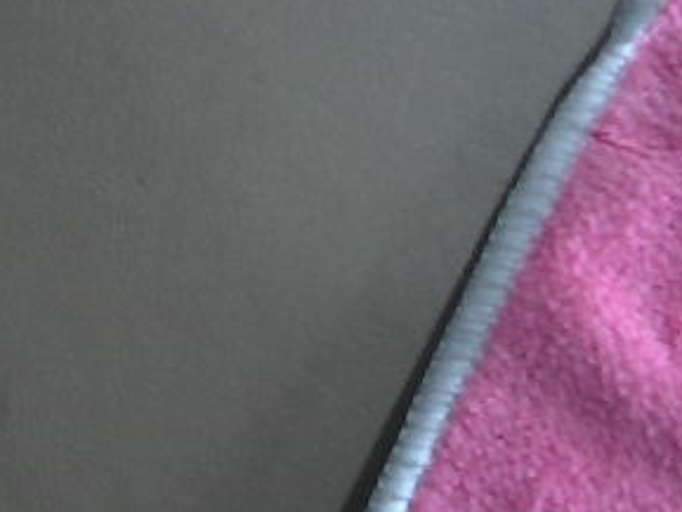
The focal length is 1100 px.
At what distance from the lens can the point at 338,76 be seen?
16.7 cm

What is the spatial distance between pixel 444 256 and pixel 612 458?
40 mm

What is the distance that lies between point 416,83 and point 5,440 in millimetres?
82

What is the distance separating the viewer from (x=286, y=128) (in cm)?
16.6

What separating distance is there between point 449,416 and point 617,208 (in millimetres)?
41

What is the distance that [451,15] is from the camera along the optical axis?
17.0 cm

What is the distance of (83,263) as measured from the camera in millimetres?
162

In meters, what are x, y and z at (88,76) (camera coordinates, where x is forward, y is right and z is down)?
(0.161, -0.038, -0.027)

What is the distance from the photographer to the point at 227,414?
166 mm

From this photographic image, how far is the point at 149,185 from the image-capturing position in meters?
0.163

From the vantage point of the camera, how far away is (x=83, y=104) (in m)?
0.161

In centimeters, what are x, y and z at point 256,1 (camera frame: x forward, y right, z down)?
(16.5, -1.3, -3.9)

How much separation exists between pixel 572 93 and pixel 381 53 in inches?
1.20

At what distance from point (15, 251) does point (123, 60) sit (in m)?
0.033

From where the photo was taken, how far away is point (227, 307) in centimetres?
16.6

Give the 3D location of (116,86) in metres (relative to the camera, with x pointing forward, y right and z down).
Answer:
(0.162, -0.034, -0.025)

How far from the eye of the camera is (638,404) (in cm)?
17.3

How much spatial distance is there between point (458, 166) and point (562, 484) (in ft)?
0.168
